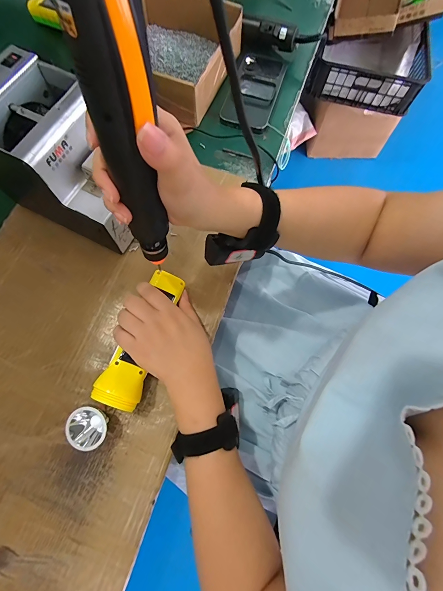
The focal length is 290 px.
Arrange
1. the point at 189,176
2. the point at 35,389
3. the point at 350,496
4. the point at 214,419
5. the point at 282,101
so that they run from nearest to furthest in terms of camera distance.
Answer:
the point at 350,496
the point at 189,176
the point at 214,419
the point at 35,389
the point at 282,101

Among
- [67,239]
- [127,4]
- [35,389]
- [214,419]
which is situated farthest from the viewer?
[67,239]

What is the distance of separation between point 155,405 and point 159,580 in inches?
44.15

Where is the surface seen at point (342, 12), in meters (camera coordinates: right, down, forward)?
(0.502, -1.172, 1.194)

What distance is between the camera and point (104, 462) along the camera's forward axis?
324mm

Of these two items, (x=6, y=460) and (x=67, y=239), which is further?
(x=67, y=239)

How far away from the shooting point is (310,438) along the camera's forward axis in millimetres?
203

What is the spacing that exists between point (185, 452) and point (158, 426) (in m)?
0.056

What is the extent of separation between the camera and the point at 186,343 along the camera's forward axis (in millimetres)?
319

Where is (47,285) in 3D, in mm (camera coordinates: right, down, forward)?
(-235, -14, 390)

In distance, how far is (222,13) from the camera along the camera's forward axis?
0.453ft

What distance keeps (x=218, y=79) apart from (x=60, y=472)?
0.602m

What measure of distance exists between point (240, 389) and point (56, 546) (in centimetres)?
25.3

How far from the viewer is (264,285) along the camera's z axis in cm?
52.6

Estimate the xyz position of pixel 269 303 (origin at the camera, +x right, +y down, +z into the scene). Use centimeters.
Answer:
(8.1, 1.3, 48.1)

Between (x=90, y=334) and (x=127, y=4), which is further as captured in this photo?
(x=90, y=334)

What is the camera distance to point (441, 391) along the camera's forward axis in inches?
6.68

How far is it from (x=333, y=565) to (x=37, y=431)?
32.3 centimetres

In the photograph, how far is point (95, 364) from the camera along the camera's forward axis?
14.00 inches

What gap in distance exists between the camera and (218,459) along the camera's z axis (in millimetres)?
294

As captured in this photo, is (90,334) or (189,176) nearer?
(189,176)

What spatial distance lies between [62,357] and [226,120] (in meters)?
0.434

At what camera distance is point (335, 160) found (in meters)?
1.379
